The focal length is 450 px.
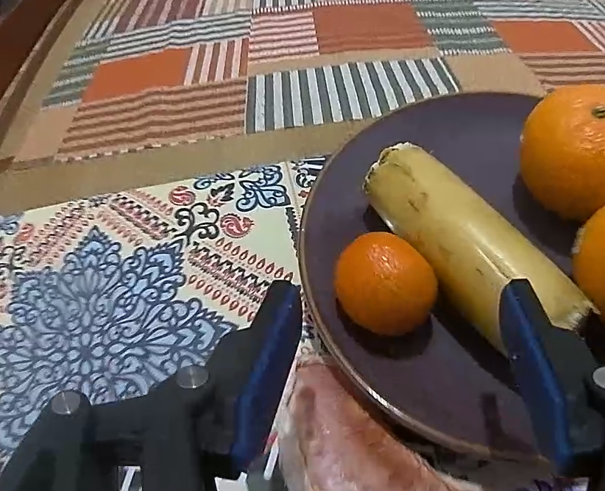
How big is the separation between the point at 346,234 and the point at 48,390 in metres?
0.160

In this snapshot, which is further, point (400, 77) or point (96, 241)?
point (400, 77)

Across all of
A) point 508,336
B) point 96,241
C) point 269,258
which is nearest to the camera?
point 508,336

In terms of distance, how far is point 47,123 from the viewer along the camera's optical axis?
0.616 m

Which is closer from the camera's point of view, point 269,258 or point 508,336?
point 508,336

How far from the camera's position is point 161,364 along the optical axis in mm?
185

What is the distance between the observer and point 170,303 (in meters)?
0.204

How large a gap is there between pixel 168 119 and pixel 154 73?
134 mm

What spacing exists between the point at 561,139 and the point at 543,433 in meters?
0.133

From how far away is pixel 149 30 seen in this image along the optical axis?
74.8cm

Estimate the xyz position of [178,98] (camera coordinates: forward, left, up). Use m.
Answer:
(0.606, 0.184, 0.201)

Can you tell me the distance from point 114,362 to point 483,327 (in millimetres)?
156

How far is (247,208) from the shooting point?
9.06 inches

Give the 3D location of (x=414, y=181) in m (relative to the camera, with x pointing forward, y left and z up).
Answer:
(0.169, -0.043, 0.024)

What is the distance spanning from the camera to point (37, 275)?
222mm

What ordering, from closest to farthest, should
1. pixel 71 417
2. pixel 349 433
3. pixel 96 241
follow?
pixel 71 417, pixel 349 433, pixel 96 241

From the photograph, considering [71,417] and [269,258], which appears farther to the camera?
[269,258]

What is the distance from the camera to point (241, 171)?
0.248 meters

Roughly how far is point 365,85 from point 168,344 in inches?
19.20

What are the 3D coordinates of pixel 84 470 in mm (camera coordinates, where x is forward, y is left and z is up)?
(64, 39, -39)

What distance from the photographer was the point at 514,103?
22.3 centimetres

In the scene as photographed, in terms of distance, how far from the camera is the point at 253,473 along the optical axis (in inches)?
6.10

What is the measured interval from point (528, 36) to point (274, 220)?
0.659 meters
